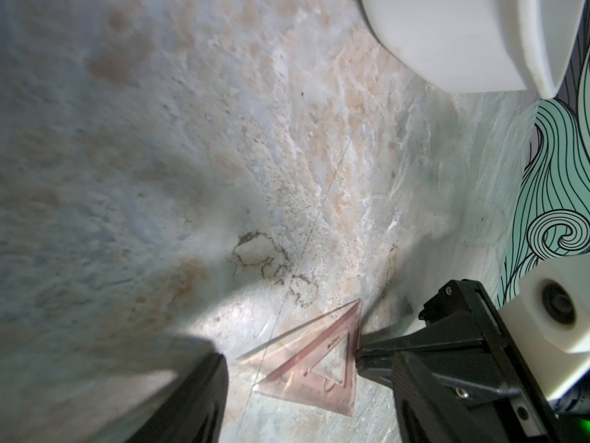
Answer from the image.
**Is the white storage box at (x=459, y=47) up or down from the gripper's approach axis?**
Up.

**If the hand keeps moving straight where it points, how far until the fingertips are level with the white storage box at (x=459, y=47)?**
6.5 cm.

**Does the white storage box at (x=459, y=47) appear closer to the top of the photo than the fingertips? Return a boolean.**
True.

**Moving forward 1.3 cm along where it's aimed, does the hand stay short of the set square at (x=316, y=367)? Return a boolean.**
True

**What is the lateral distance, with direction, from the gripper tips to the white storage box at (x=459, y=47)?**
6.5 cm to the right.

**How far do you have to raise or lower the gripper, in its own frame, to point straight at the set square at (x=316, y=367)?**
4.6 cm down.

